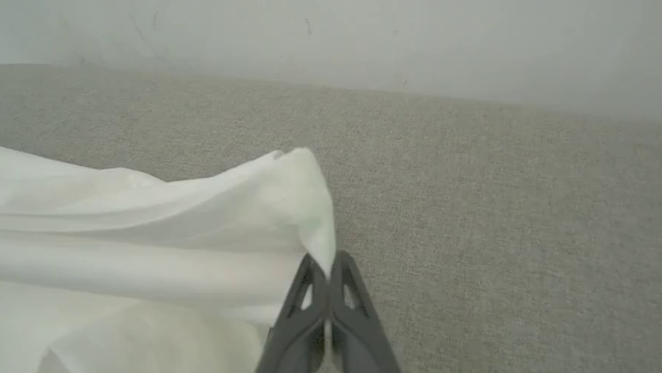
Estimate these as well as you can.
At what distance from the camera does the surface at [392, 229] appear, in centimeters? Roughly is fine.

about 23 cm

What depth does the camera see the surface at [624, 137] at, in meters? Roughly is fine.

about 0.27 m

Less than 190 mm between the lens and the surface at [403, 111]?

no

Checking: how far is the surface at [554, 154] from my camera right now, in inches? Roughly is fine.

about 10 in

